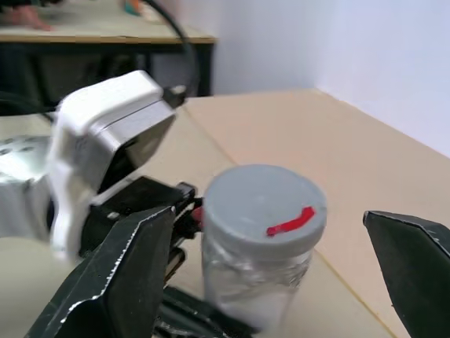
**how far away is the lid located at x=250, y=200 from the camera in this shot**
124 millimeters

**how far away is the jar from the camera in this shot**
117 millimeters

**Grasp planning: width of the lid located at x=250, y=200?**
48 millimeters

